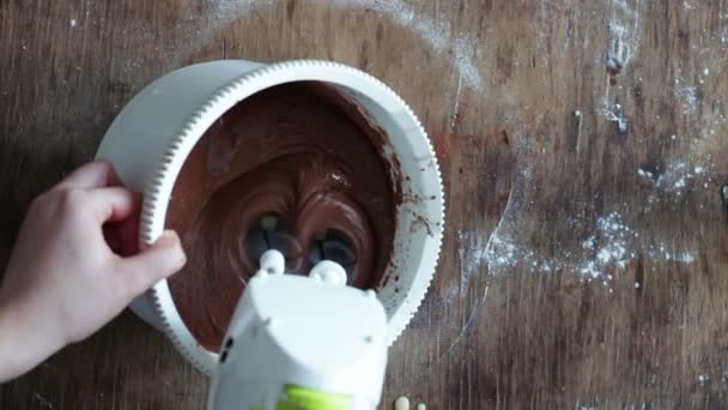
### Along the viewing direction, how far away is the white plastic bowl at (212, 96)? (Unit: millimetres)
Around 833 mm.

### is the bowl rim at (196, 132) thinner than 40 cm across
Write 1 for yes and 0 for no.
1

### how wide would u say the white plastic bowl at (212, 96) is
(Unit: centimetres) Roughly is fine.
About 23 cm.

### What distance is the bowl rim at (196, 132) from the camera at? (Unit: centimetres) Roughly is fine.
Around 83 cm.

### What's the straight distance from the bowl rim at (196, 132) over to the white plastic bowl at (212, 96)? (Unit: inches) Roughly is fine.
The distance is about 1 in.

